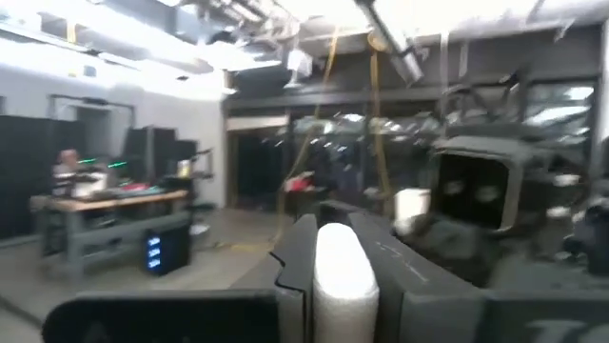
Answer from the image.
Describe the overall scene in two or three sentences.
This is a blurry view of an indoor workshop or lab with bright overhead lights, a cluttered workbench on the left and dark glass panels at the back. Yellow cables hang from the ceiling, and dark equipment stands on the right. In the foreground, a dark gripper is around a pale, rounded object.
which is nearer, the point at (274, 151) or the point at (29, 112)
point at (29, 112)
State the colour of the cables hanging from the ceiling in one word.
Yellow
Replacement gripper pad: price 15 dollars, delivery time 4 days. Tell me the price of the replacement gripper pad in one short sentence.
The replacement gripper pad costs 15 dollars.
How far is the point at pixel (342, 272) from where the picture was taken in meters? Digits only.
0.07
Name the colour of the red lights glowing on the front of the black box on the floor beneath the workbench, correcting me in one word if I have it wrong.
Blue
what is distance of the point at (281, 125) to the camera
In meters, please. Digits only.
5.40
